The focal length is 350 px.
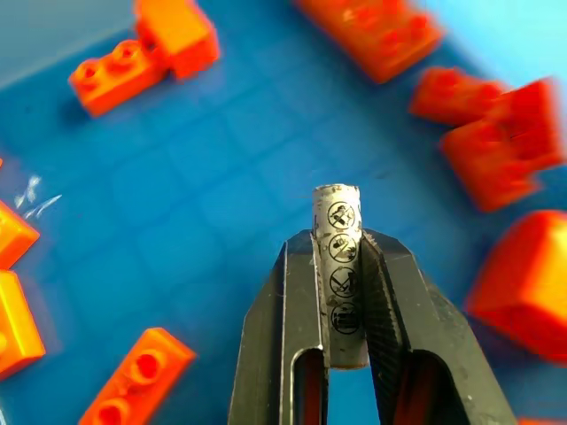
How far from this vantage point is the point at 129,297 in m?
0.130

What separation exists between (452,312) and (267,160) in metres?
0.098

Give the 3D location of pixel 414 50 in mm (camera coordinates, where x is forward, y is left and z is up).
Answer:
(148, -58, 69)

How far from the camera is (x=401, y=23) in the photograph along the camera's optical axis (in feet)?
0.493

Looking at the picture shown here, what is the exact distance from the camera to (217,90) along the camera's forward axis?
15.6 cm

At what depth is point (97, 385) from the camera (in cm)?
11.9

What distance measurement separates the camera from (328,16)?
15.8 cm

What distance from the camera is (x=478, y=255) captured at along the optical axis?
129 mm

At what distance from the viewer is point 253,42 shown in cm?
16.4

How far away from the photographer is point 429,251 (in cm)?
13.0

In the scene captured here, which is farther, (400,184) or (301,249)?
(400,184)

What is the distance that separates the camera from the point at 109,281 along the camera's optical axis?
0.132 m

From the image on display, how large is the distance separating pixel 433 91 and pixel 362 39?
39 millimetres

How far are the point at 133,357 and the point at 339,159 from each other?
0.104 m

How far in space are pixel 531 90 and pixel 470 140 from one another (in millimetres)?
25

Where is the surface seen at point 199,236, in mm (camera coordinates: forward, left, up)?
(137, 31, -10)

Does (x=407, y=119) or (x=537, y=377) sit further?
(x=407, y=119)

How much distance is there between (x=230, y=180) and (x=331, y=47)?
7.9 centimetres

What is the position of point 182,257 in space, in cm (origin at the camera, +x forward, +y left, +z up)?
(13.4, 3.7, -1.7)

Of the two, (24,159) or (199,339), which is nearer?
(199,339)

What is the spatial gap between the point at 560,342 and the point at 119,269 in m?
0.150

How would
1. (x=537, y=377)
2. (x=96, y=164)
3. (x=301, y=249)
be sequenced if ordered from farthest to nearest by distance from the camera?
(x=96, y=164)
(x=537, y=377)
(x=301, y=249)

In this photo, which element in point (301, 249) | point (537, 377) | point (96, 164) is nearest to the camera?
point (301, 249)
